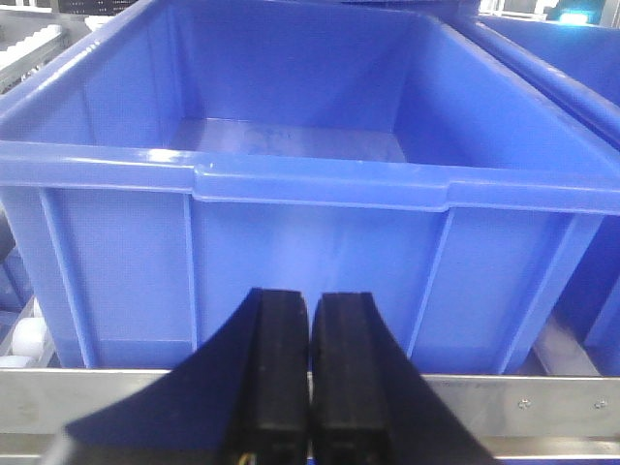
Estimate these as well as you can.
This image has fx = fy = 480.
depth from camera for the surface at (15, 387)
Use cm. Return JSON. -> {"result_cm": 31.0}
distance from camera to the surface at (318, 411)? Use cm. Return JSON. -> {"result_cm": 7.7}
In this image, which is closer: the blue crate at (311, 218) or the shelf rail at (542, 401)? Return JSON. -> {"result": "blue crate"}
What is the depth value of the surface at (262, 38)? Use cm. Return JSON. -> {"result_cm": 62.0}
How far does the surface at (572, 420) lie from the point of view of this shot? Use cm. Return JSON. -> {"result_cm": 35.7}
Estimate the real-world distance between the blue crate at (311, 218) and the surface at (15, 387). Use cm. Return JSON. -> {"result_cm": 22.6}
